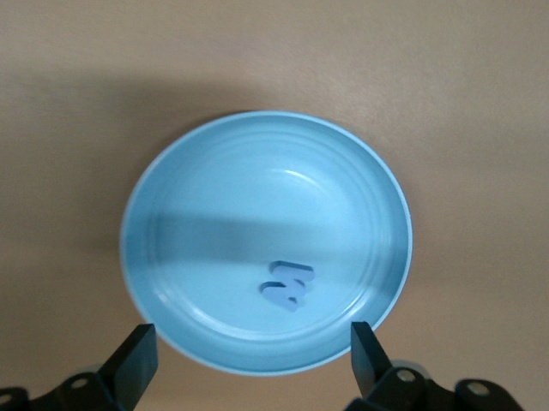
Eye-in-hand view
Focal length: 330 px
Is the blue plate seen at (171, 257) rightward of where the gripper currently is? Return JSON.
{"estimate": false}
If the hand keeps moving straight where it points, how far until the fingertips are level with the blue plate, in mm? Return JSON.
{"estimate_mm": 78}
